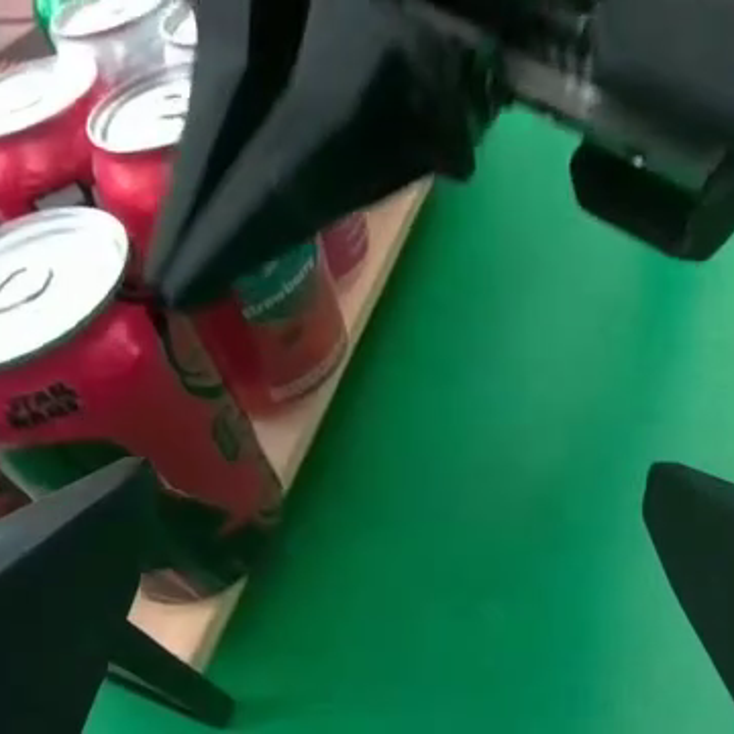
the red can at pixel (72, 368) lateral displacement relative to the gripper:
7.3 cm to the left
end effector approach offset of the red can at pixel (72, 368):
4.9 cm
the red can at pixel (72, 368) vertical alignment error from the tool axis, hand camera:
0.4 cm up
